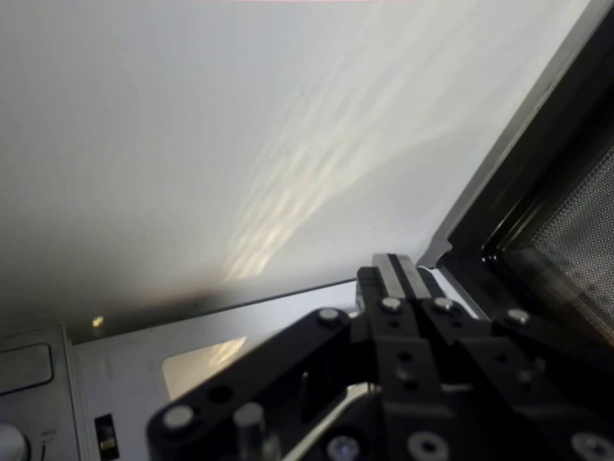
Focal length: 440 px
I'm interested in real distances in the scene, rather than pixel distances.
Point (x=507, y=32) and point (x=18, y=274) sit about 34 centimetres from each other.
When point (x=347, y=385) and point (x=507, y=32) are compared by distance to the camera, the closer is point (x=347, y=385).
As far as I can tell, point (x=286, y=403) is 10 centimetres from the camera.
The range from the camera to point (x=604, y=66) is 31 centimetres.
